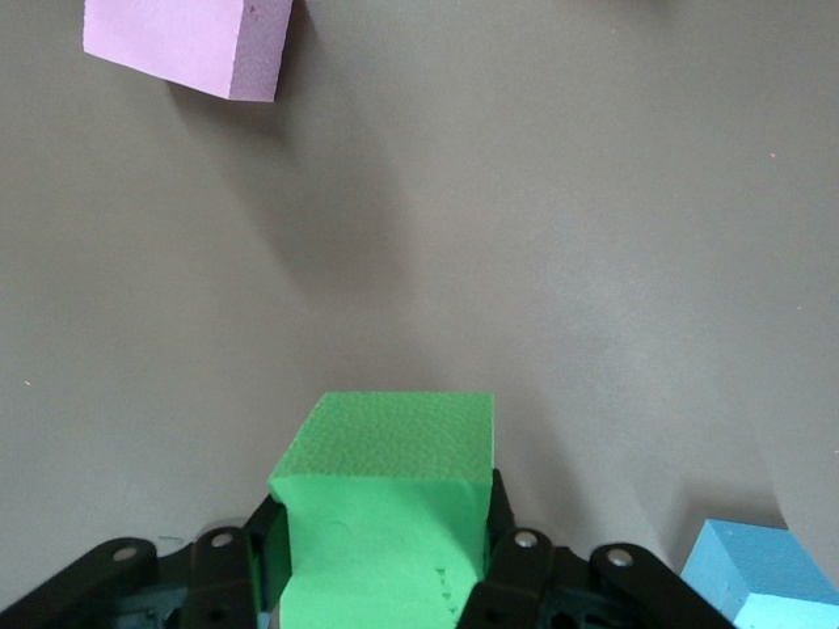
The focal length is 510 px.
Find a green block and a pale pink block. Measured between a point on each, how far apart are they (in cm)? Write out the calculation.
Green block: pixel (383, 478), depth ~ 12.6 cm
Pale pink block: pixel (216, 46), depth ~ 20.3 cm
Gap in the image plane ~ 16.7 cm
Depth gap = 20.3 - 12.6 = 7.7 cm
Distance = sqrt(gap in the image plane**2 + depth gap**2) = sqrt(16.7**2 + 7.7**2) = 18.4 cm
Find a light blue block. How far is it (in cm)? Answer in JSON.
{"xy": [750, 570], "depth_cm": 31.3}
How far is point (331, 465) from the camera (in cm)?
13.3
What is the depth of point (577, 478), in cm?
34.7
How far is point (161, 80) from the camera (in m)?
0.267
